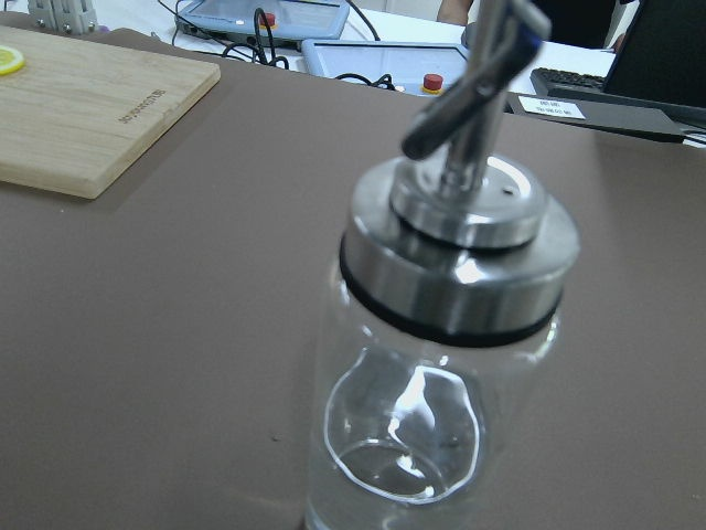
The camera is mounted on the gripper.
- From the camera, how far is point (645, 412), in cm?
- The camera is separated from point (645, 412) by 27.8 cm.
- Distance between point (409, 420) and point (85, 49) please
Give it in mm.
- The segment joining point (409, 420) and point (85, 49) has a length of 562 mm.
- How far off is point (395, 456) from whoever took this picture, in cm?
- Point (395, 456) has a depth from the camera of 13.3 cm.
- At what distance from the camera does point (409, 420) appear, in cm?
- The camera sees point (409, 420) at a depth of 12.3 cm.
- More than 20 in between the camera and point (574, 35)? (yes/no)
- yes
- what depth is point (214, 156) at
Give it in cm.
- From the lens, point (214, 156) is about 42.9 cm away.
